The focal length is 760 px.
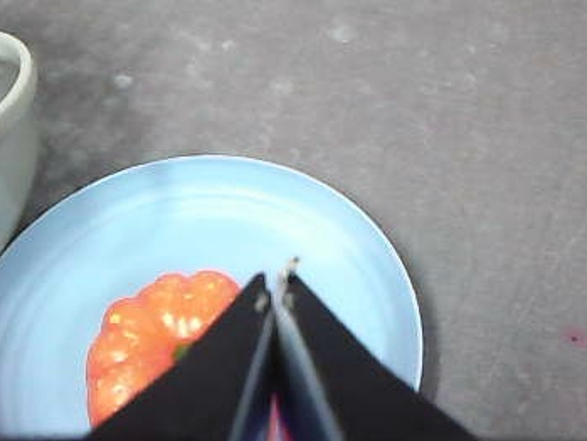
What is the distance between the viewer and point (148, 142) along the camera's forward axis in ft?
1.423

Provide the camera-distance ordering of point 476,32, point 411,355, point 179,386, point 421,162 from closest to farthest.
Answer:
point 179,386
point 411,355
point 421,162
point 476,32

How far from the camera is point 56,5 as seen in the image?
51.5 centimetres

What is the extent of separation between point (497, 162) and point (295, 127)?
11.5cm

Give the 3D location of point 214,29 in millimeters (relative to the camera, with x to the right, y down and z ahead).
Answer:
(-53, -127, 495)

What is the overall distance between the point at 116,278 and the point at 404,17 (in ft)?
0.853

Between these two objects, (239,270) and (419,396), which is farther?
(239,270)

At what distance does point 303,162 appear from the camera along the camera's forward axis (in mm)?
423

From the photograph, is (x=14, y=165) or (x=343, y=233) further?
(x=343, y=233)

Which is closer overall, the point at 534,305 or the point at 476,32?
the point at 534,305

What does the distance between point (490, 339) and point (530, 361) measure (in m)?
0.019

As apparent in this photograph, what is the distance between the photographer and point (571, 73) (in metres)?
0.460

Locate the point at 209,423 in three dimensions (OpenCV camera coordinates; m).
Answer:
(-0.009, 0.021, 0.083)

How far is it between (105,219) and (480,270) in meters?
0.189

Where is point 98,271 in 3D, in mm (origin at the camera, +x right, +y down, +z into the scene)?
(-97, 25, 378)

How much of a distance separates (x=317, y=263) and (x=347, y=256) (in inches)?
0.62

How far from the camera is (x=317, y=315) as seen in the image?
111 mm

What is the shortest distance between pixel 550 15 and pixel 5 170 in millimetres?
357

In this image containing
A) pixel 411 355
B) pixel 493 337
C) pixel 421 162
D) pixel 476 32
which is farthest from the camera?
pixel 476 32

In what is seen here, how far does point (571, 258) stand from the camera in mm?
380

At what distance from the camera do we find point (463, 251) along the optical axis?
38.5 cm

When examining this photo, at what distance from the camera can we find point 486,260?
0.381 m

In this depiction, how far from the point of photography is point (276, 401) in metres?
0.119
